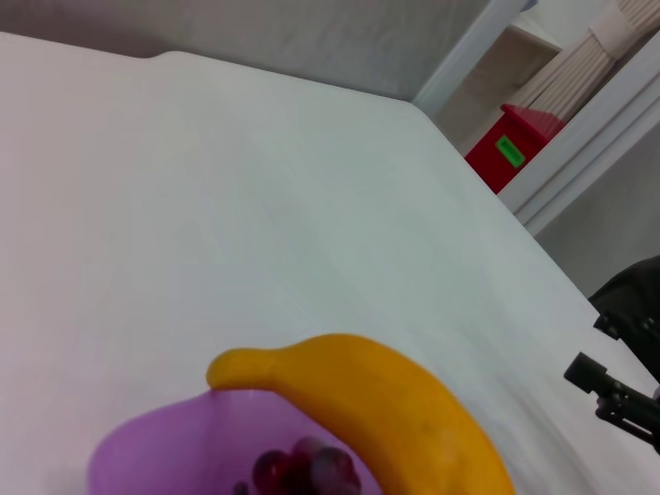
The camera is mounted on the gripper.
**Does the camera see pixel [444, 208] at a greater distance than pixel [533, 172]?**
no

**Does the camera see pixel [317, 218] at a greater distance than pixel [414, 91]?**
no

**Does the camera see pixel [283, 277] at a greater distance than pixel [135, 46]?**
no

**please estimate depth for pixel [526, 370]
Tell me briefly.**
487 millimeters or so.

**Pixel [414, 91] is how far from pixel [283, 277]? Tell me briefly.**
Approximately 456 millimeters.

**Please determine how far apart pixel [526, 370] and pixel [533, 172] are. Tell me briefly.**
It's about 1325 millimeters.

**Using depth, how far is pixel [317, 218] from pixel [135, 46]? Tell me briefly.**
approx 208 millimeters

